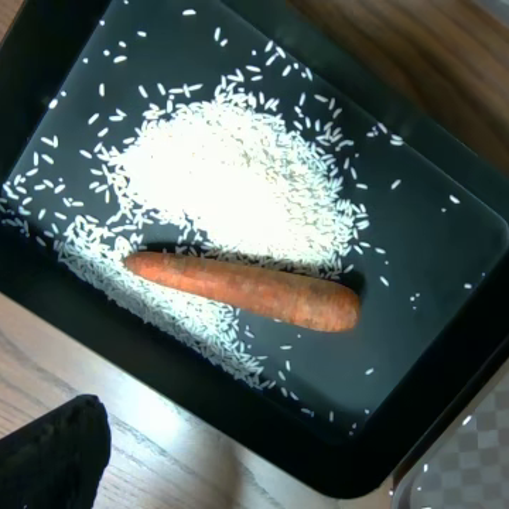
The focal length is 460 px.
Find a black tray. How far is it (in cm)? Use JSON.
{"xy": [488, 245], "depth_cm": 25.8}
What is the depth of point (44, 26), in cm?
20.7
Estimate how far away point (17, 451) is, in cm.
7.0
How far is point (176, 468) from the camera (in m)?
0.286
